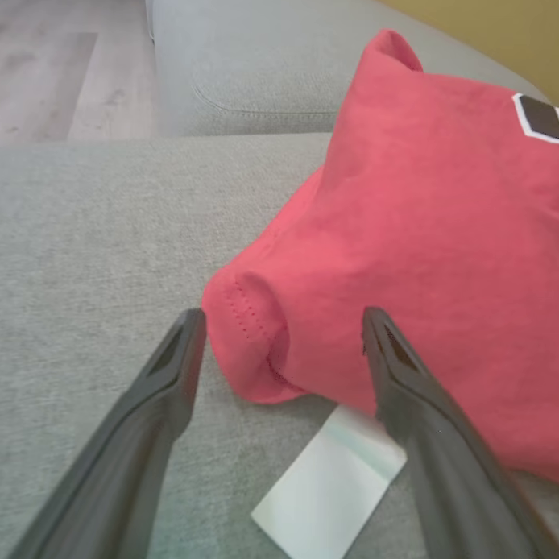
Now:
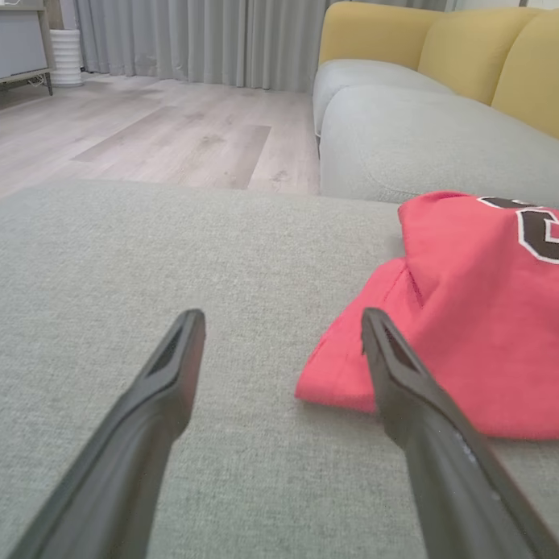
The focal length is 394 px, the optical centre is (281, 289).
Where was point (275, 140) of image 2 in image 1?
[105, 50]
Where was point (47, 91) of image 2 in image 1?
out of view
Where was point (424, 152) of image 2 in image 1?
[265, 50]
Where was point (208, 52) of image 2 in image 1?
out of view
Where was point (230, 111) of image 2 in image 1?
[42, 18]
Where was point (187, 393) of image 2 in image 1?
on the gripper
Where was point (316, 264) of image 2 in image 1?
[32, 325]
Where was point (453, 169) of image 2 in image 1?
[303, 71]
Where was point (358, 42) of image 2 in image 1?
out of view
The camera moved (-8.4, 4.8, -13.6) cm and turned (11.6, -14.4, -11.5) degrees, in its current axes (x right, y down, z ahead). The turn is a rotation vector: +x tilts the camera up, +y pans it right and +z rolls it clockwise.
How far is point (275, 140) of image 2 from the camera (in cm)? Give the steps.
Match in image 1: (105, 50)
Lens distortion: too large to triangulate
Depth by eye ≈ 201.2 cm
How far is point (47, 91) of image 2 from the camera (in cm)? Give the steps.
Match in image 1: out of view, so can't triangulate
Depth by eye ≈ 260.1 cm
